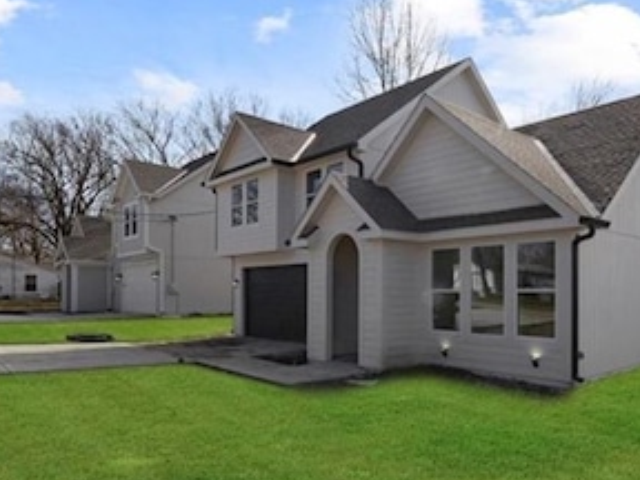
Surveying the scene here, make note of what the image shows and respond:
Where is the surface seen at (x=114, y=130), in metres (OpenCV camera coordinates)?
(-14.58, -7.93, 49.42)

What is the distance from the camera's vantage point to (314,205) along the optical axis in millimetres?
13633

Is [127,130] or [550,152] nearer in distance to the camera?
[550,152]

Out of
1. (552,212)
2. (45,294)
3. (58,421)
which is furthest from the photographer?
(45,294)

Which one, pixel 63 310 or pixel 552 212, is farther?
pixel 63 310

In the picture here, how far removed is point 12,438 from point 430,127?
914 centimetres

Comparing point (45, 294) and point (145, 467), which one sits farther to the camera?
point (45, 294)

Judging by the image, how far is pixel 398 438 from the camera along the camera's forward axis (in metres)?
6.62

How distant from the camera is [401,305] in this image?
11.9m

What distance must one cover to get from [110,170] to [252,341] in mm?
35117

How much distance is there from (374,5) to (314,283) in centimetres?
2075

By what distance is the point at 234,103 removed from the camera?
45038 mm

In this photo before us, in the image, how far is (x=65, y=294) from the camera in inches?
1480

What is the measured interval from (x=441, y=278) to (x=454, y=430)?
5385mm

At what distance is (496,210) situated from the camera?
10.9 meters

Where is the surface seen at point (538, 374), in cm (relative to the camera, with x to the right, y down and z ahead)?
(388, 237, 983)

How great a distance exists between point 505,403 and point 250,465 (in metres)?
4.18

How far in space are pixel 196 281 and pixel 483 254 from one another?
20836 millimetres

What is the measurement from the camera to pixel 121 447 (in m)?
6.75

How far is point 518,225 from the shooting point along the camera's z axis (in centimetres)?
1005

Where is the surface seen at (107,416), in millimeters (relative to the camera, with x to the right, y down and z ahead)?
(-2655, 2336, 8276)

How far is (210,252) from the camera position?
30262 mm

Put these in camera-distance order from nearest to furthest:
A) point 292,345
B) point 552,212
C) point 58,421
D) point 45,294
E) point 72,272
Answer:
point 58,421 → point 552,212 → point 292,345 → point 72,272 → point 45,294
